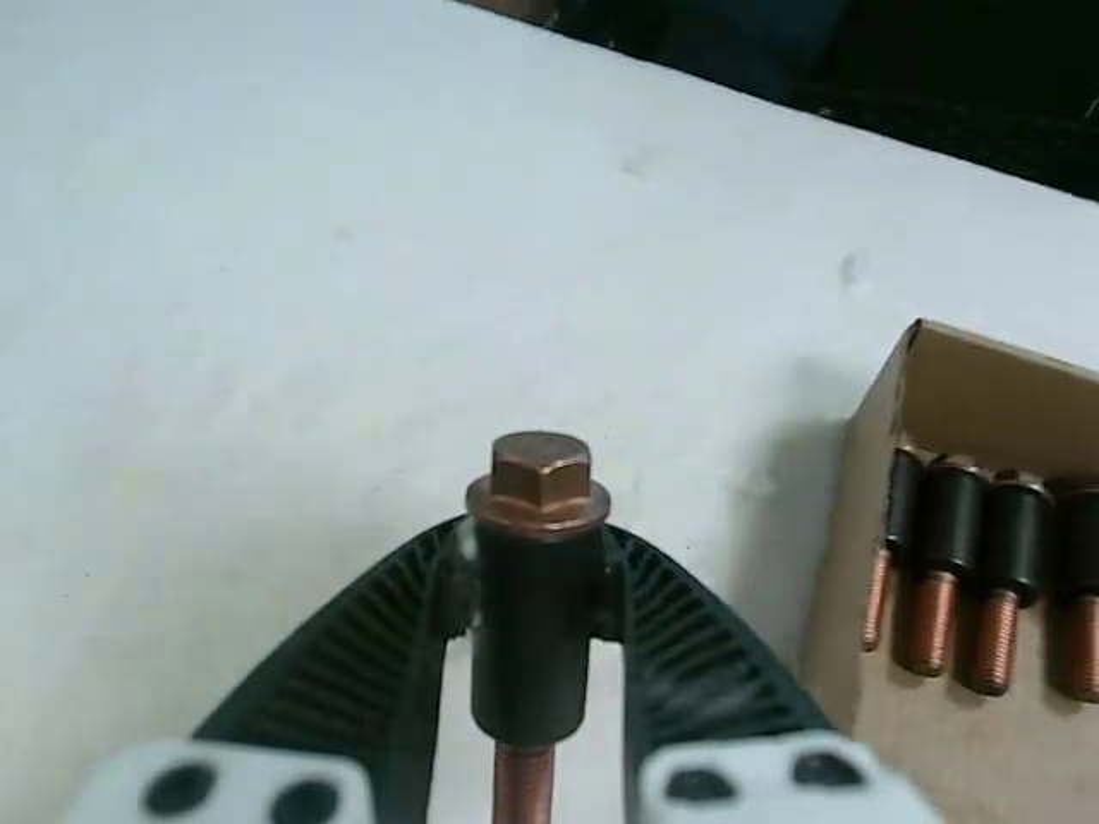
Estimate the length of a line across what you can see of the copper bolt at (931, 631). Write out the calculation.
Actual size: about 3.0 cm
Edge pixels: (928, 675), (937, 572)
Apparent size = sqrt((937 - 928)^2 + (675 - 572)^2) = 103 px
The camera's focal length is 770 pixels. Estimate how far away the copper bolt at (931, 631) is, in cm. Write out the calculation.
Distance from the camera = focal length * actual size / apparent size = 770 * 3.0 / 103 = 22.4 cm
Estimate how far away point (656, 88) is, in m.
0.414
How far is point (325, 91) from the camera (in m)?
0.379
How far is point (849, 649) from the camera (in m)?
0.187
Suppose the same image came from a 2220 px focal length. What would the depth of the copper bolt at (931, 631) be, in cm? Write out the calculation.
Distance from the camera = focal length * actual size / apparent size = 2220 * 3.0 / 103 = 64.7 cm
